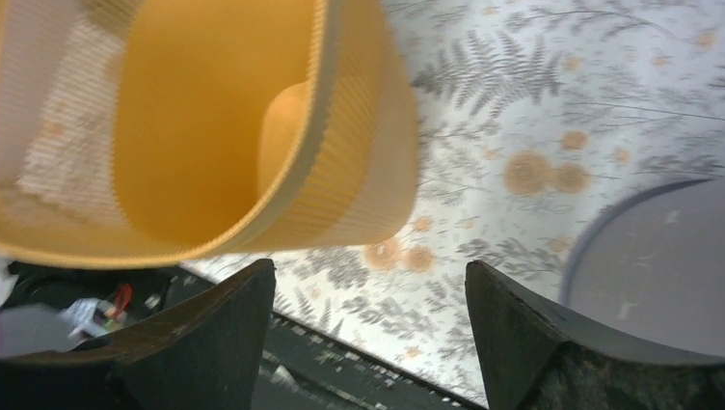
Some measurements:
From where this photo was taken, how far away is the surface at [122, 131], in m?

Depth: 0.353 m.

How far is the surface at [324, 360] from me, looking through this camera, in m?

Roughly 0.466 m from the viewpoint.

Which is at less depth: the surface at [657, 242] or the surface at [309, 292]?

The surface at [657, 242] is nearer.

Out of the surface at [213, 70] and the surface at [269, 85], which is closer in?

That's the surface at [213, 70].

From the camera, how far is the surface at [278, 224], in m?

I'd say 0.206 m.

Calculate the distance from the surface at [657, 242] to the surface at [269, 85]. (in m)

Somewhere around 0.412 m.

